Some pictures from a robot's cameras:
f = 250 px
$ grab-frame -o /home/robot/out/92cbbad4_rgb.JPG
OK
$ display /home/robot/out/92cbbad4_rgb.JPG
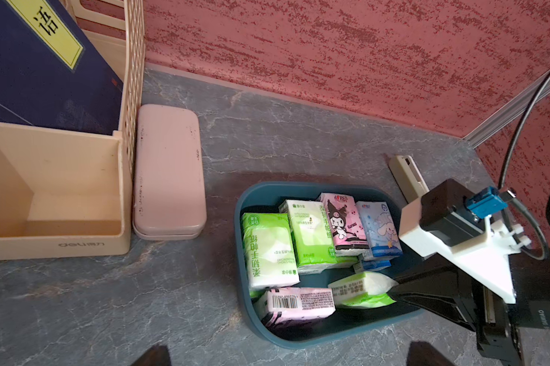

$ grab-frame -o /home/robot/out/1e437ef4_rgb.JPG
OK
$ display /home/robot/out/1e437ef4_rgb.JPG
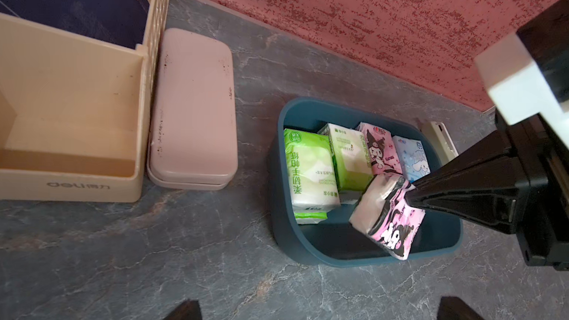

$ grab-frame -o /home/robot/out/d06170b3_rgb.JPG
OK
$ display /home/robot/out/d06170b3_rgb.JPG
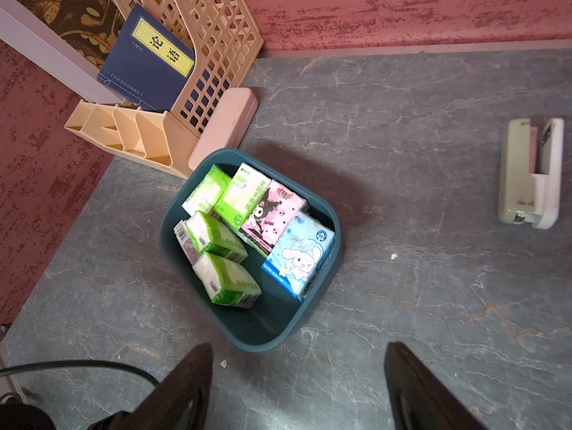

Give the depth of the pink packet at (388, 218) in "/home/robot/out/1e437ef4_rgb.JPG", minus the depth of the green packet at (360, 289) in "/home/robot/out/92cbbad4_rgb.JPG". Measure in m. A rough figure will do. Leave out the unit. -0.06
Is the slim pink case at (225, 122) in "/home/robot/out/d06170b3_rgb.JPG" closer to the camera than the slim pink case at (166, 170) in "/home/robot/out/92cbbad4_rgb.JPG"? No
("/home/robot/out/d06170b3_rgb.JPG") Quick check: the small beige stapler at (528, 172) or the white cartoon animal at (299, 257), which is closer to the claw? white cartoon animal
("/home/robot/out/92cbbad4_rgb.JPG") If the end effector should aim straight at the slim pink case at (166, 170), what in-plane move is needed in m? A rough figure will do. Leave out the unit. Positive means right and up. -0.14, 0.00
